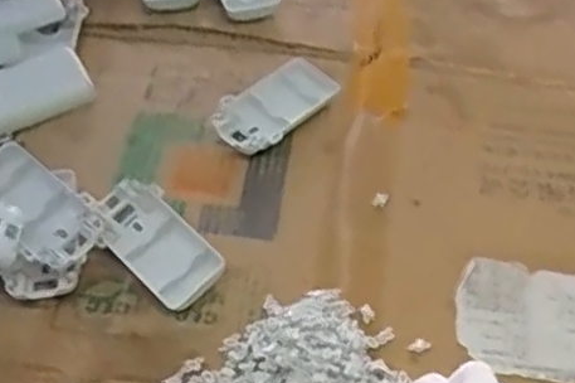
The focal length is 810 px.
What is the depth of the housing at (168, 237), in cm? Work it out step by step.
Edges: (108, 193), (203, 294)
Physical size ≈ 8.9 cm
Size in pixels = √((203 - 108)² + (294 - 193)²) = 139 px
Depth = focal length × physical size / size in pixels = 810 × 8.9 / 139 = 51.9 cm
